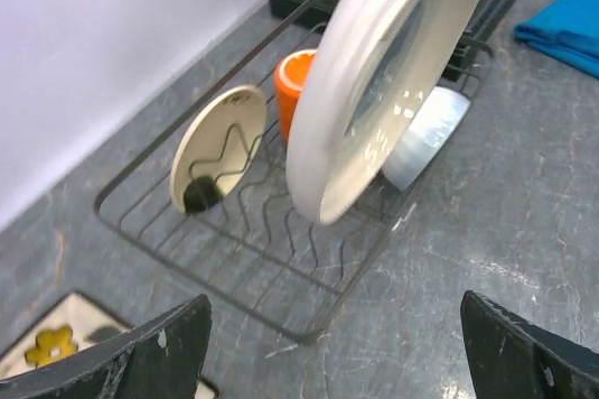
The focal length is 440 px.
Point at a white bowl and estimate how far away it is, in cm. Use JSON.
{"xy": [427, 122], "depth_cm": 42.7}
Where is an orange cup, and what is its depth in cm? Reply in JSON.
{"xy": [295, 79], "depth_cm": 48.8}
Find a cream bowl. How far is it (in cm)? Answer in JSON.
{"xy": [214, 148], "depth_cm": 47.3}
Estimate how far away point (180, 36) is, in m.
0.673
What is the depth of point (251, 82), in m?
0.651
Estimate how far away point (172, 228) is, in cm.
52.1
